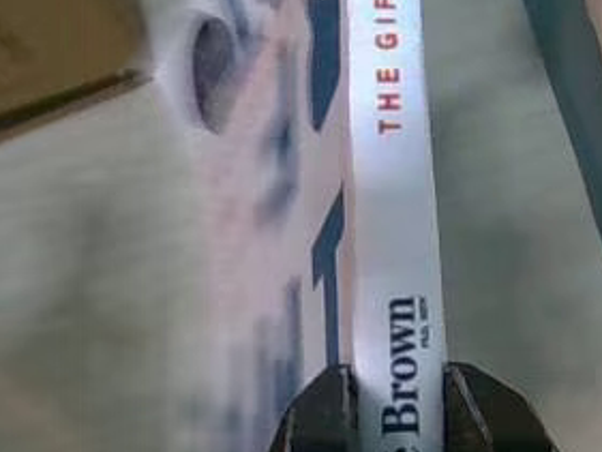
Estimate how far the point at <553, 86> lies from the point at <500, 114> in the physical scene.
A) 2.0 cm
B) 5.6 cm
C) 9.5 cm
D) 3.3 cm

B

Find the distance between the point at <500, 114> and the camera.
A) 82.7 cm
B) 179.9 cm

A

For this image, determine the depth of the point at <594, 395>.
A) 71.3 cm
B) 40.7 cm

A

Work out how far the point at <172, 330> is from the camera's viewpoint.
A) 33.5 cm
B) 52.6 cm
C) 82.5 cm
D) 21.3 cm

C

The point at <37, 249> — depth?
A) 89.1 cm
B) 60.7 cm
C) 41.3 cm

A

I want to know how far the point at <553, 86> is from the camera.
A) 82.1 cm
B) 38.4 cm

A

is the camera less than 53 cm away from the point at <498, 275>
A) No
B) Yes

A

How much distance separates the camera from the point at <500, 176>?
A) 80.6 cm
B) 43.1 cm
C) 23.0 cm

A

